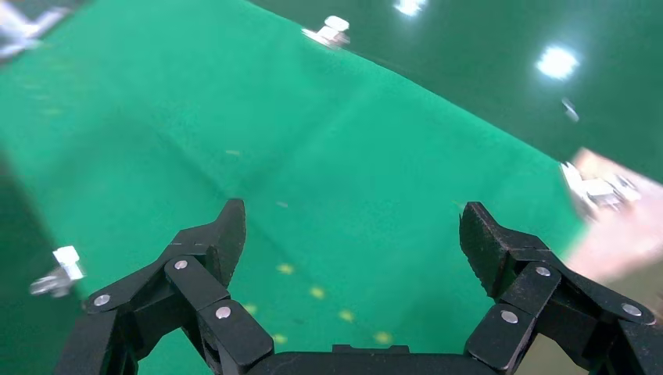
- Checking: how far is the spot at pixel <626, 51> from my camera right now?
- 19.0 inches
